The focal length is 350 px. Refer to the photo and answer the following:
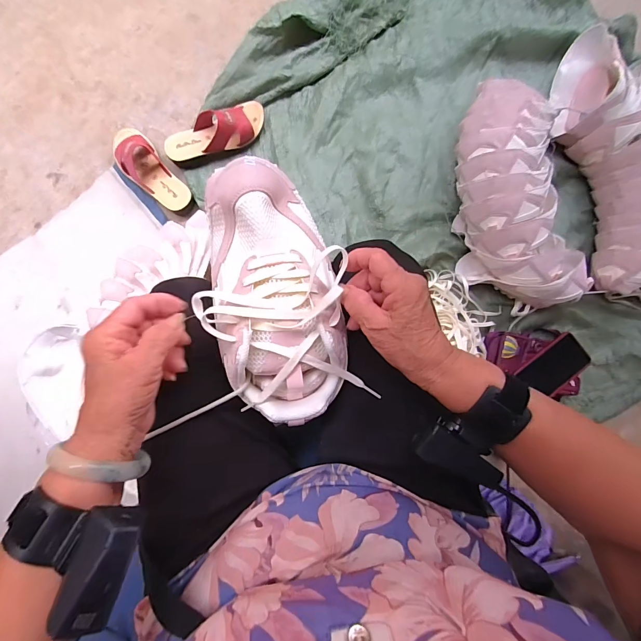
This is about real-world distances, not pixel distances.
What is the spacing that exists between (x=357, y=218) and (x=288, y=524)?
0.633m

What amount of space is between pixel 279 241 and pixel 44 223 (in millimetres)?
742

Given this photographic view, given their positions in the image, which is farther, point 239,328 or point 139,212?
point 139,212

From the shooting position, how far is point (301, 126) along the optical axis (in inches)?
31.07

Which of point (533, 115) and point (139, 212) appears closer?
point (533, 115)

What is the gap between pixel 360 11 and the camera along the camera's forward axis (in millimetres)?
794

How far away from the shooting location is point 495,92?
27.07 inches

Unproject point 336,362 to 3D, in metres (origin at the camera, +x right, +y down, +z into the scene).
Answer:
(0.015, 0.039, 0.329)

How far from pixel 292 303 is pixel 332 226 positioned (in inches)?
20.02

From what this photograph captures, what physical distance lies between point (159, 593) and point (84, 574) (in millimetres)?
124

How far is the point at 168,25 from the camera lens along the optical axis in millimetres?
825

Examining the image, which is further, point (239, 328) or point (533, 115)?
point (533, 115)

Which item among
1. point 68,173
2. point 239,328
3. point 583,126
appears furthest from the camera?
point 68,173

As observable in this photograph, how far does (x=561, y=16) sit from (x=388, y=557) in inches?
45.74

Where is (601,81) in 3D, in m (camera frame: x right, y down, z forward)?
(0.578, -0.491, 0.720)

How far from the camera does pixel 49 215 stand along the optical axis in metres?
0.775

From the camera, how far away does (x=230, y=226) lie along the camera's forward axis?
32.6 cm

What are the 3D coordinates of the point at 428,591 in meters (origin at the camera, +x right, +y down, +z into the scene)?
(0.066, 0.164, 0.212)

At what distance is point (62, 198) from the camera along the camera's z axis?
2.554 ft

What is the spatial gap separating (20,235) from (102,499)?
787 mm

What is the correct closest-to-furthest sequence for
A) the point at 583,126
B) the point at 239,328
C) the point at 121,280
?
the point at 239,328, the point at 121,280, the point at 583,126

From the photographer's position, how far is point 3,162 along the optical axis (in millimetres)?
771

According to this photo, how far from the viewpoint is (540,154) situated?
662 millimetres
